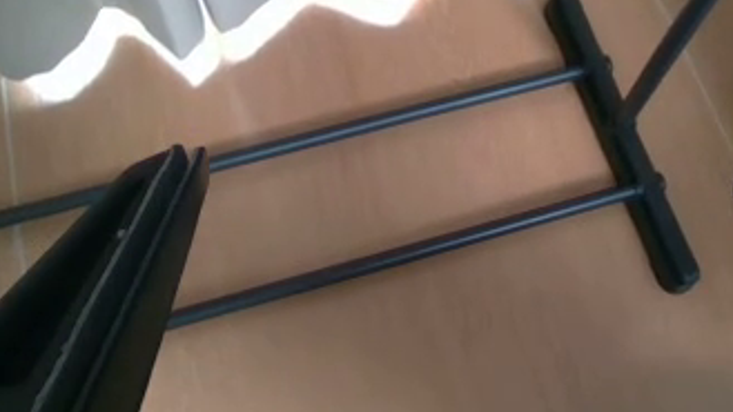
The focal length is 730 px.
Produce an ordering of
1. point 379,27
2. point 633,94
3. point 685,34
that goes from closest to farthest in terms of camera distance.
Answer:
1. point 685,34
2. point 633,94
3. point 379,27

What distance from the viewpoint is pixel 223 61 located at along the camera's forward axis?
0.914m

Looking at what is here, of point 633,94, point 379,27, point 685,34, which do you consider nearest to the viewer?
point 685,34

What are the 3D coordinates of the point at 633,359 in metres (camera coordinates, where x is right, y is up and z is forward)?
(0.286, -0.164, 0.767)

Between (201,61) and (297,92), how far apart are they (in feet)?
0.412

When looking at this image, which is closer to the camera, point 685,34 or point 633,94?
point 685,34

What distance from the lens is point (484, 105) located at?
885mm

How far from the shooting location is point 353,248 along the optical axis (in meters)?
0.825

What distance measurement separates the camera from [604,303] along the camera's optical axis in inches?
31.12

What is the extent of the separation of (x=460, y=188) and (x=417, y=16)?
243 mm

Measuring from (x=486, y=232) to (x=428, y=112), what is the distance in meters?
0.165

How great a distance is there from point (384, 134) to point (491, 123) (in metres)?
0.130

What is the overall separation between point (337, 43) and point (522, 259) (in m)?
0.356

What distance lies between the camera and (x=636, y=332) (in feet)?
2.552

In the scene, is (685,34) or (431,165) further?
(431,165)

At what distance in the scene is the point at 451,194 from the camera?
0.843 metres

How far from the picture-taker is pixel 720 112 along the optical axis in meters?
0.873

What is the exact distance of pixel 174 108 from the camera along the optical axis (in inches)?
35.23

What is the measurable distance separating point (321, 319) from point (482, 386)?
18.4 cm

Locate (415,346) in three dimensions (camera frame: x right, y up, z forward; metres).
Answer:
(0.053, -0.149, 0.781)

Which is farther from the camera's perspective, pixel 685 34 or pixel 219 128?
pixel 219 128

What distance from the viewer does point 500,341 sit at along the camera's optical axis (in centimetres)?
78.0

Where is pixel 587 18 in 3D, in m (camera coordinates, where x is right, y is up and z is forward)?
(0.286, 0.244, 0.929)
